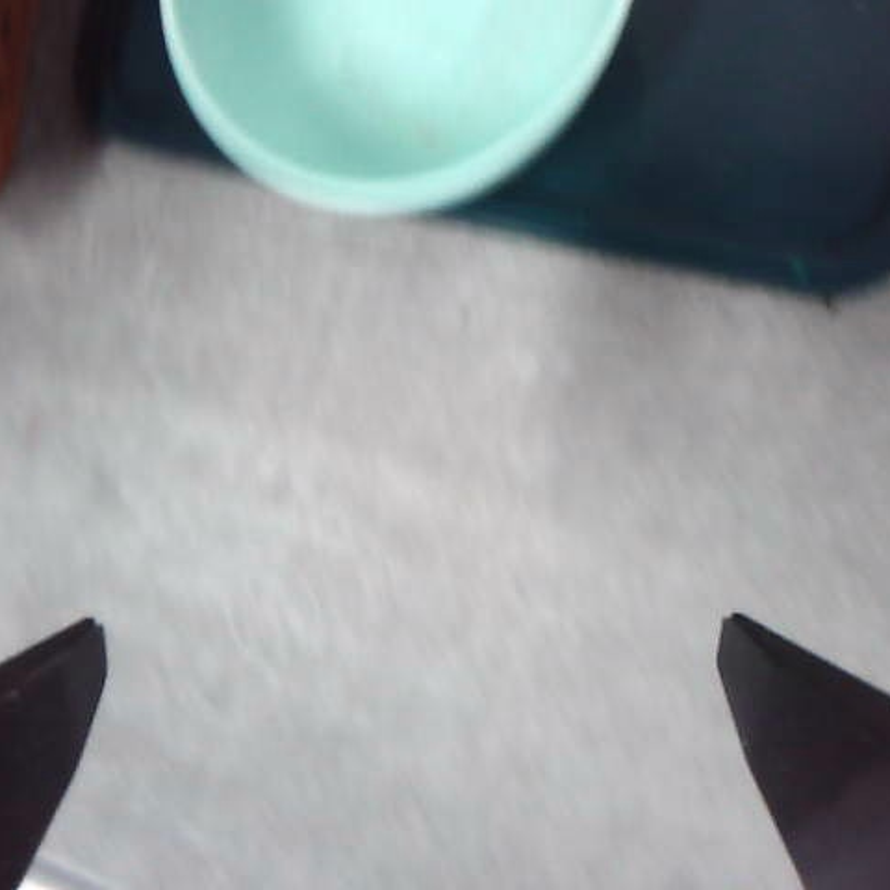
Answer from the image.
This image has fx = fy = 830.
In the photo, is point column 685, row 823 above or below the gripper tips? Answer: Point column 685, row 823 appears below the gripper tips in the photo.
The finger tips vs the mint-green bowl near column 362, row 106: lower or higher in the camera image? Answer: The finger tips are lower in the camera image.
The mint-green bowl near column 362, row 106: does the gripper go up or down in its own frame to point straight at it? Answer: The gripper should go up.
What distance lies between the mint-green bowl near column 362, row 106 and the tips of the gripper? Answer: Around 0.188 m to the mint-green bowl near column 362, row 106.
